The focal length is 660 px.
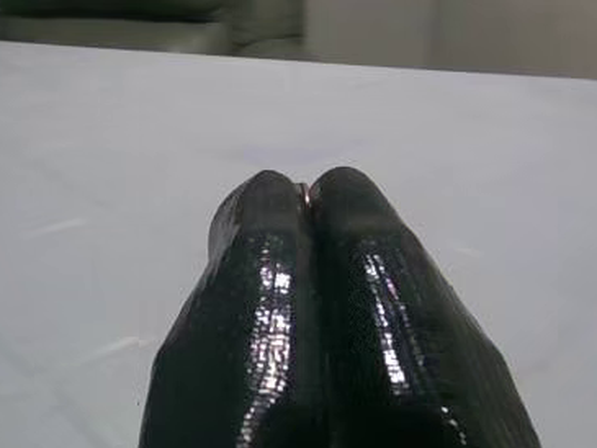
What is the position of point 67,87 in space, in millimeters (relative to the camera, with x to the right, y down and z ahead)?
(-268, -158, 749)

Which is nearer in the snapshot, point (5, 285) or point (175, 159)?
point (5, 285)

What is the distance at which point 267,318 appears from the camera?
0.213ft

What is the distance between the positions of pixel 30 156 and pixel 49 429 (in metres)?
0.266

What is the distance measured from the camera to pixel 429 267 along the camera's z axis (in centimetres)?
7.4

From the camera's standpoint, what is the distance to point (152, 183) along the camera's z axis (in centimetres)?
43.9

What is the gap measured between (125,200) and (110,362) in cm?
15.1

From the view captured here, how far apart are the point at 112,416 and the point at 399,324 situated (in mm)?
220

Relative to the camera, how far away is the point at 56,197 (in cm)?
41.2

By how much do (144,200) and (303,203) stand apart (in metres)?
0.340

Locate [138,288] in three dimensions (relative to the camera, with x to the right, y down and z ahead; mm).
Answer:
(-81, 32, 335)

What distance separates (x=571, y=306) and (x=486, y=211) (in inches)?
4.07

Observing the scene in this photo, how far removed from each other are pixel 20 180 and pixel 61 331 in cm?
16.8

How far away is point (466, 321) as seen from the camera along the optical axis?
0.070 m

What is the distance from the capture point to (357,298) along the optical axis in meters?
0.069

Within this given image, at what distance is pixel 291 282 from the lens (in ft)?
0.228

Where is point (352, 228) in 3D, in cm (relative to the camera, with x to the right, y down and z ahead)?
(0.6, 0.0, 7.8)

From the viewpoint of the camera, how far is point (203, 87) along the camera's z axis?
78.6cm

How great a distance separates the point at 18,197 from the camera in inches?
16.06
